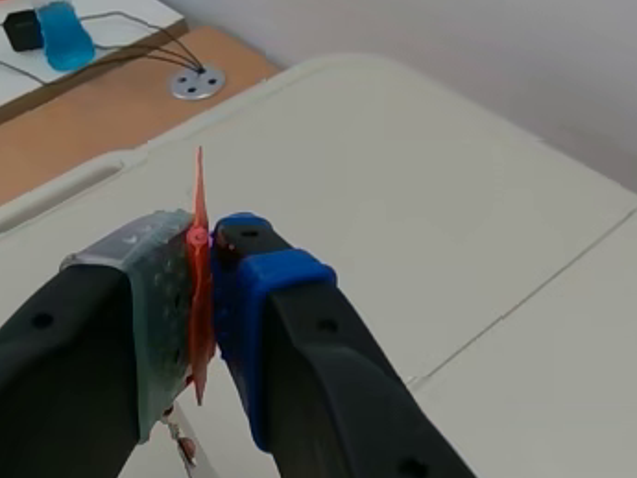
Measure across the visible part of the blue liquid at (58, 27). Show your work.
True size ≈ 9.0 cm
Edge pixels: (47, 6), (78, 67)
Size in the image = √((78 − 47)² + (67 − 6)²) = 68 px
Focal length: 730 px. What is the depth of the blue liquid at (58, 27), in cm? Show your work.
Depth = focal length × true size / size in the image = 730 × 9.0 / 68 = 96.6 cm
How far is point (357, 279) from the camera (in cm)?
41.7
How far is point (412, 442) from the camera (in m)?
0.07
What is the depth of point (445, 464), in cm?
6.6
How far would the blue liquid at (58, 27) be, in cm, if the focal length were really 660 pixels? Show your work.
Depth = focal length × true size / size in the image = 660 × 9.0 / 68 = 87.4 cm
